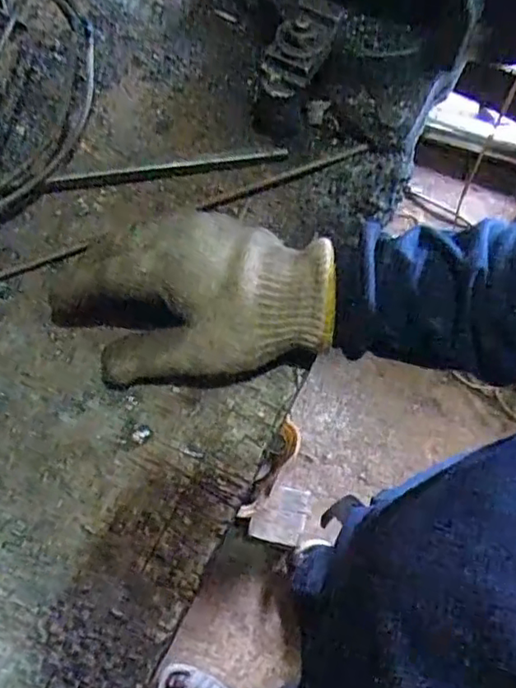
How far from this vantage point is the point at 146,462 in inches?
14.50

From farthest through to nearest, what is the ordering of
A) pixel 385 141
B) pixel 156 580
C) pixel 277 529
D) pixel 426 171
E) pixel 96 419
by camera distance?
pixel 426 171 → pixel 277 529 → pixel 385 141 → pixel 96 419 → pixel 156 580

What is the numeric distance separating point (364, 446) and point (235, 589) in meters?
0.372

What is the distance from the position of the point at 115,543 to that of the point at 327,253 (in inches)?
7.92

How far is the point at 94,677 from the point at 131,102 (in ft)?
1.276

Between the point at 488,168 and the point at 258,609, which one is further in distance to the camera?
the point at 488,168

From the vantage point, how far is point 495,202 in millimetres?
1527

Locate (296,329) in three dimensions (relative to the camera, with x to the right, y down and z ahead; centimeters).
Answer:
(2.2, -0.8, 35.2)

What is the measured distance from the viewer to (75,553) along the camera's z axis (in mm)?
346

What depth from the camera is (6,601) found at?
1.097ft

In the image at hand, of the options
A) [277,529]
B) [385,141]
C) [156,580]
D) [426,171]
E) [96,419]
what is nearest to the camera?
[156,580]

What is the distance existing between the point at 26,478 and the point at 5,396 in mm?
54

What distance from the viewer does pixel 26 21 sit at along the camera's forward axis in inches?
20.02

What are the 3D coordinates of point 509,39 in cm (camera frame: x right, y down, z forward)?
(18.0, -21.9, 44.6)

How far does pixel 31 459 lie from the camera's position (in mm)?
368

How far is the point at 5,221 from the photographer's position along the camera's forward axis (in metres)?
0.430

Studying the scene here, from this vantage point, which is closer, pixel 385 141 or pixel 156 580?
pixel 156 580

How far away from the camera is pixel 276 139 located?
1.470 feet

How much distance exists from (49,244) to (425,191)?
1.227 m

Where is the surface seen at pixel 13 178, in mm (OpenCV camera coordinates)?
(-172, -117, 438)

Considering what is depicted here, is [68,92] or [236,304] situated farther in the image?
[68,92]

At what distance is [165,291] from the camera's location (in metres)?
0.350

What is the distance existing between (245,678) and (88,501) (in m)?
0.887
